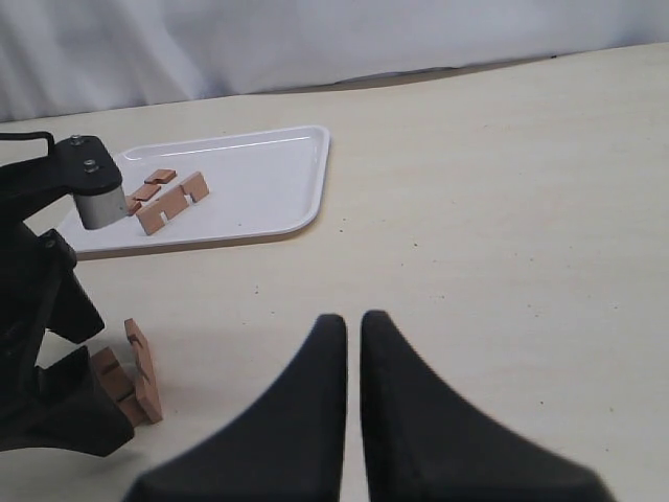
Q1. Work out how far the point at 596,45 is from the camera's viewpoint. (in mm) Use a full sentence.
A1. Seen from the camera, the point at 596,45 lies at a depth of 630 mm.

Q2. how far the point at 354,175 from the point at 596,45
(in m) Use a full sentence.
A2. The distance separating the point at 354,175 and the point at 596,45 is roughly 0.367 m.

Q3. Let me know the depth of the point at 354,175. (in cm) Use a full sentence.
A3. Looking through the camera, the point at 354,175 is about 49.7 cm away.

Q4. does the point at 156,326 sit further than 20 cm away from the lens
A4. yes

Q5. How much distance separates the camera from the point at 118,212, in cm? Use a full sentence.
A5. Looking through the camera, the point at 118,212 is about 24.6 cm away.

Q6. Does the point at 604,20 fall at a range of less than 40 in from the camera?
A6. yes

